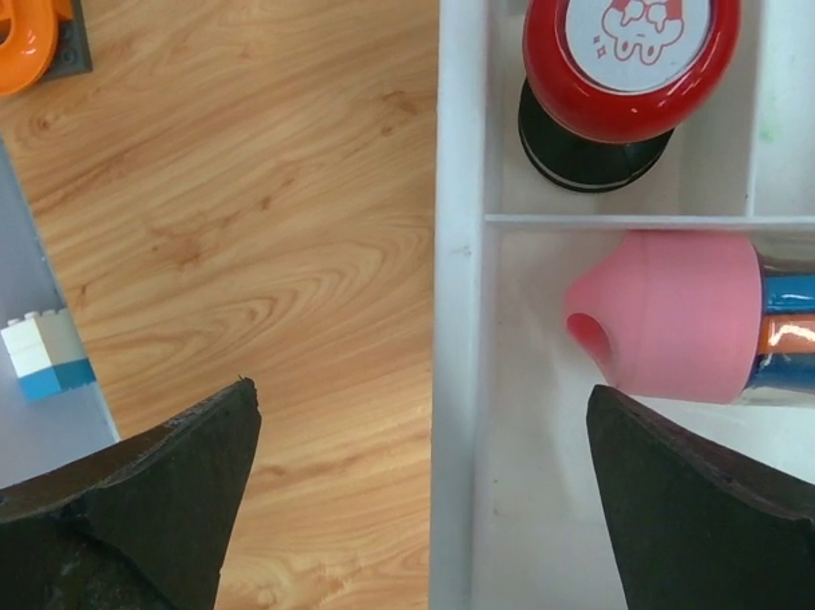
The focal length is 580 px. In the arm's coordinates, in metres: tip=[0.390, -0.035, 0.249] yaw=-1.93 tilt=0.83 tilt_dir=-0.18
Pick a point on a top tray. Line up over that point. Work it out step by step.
Top tray: at (459, 201)
Going straight down, the gripper lands at: (492, 326)
Gap right in the image ≈ 0.013 m (as if seen from straight overhead; perspective puts the point's pixel left of the landing spot)
Gap up in the image ≈ 0.045 m
Image right, in the arm's axes = (cos(yaw), sin(yaw)) = (cos(-1.93), sin(-1.93)) = (-0.352, -0.936)
Image up, in the arm's axes = (-sin(yaw), cos(yaw)) = (0.936, -0.352)
Move = gap right × image right + gap up × image up = 0.013 × (-0.352, -0.936) + 0.045 × (0.936, -0.352) = (0.038, -0.028) m
Target = tip + move = (0.390, -0.035) + (0.038, -0.028) = (0.428, -0.063) m
Distance to move = √(0.038² + (-0.028)²) = 0.047 m
Lined up before the move (within 0.02 m)? 0.047 ≥ 0.02, so no
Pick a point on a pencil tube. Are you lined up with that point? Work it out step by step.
Pencil tube: at (667, 315)
Going straight down, the gripper lands at: (492, 326)
Gap right in the image ≈ 0.058 m
Gap up in the image ≈ 0.023 m
Image right, in the arm's axes = (cos(yaw), sin(yaw)) = (cos(-1.93), sin(-1.93)) = (-0.352, -0.936)
Image up, in the arm's axes = (-sin(yaw), cos(yaw)) = (0.936, -0.352)
Move = gap right × image right + gap up × image up = 0.058 × (-0.352, -0.936) + 0.023 × (0.936, -0.352) = (0.001, -0.062) m
Target = tip + move = (0.390, -0.035) + (0.001, -0.062) = (0.391, -0.097) m
Distance to move = √(0.001² + (-0.062)²) = 0.062 m
Lined up (within 0.02 m)? 0.062 ≥ 0.02, so no
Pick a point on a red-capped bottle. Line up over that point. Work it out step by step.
Red-capped bottle: at (630, 54)
Going straight down, the gripper lands at: (492, 326)
Gap right in the image ≈ 0.042 m
Gap up in the image ≈ 0.066 m
Image right, in the arm's axes = (cos(yaw), sin(yaw)) = (cos(-1.93), sin(-1.93)) = (-0.352, -0.936)
Image up, in the arm's axes = (-sin(yaw), cos(yaw)) = (0.936, -0.352)
Move = gap right × image right + gap up × image up = 0.042 × (-0.352, -0.936) + 0.066 × (0.936, -0.352) = (0.047, -0.063) m
Target = tip + move = (0.390, -0.035) + (0.047, -0.063) = (0.437, -0.098) m
Distance to move = √(0.047² + (-0.063)²) = 0.079 m
Lined up before the move (within 0.02 m)? 0.079 ≥ 0.02, so no
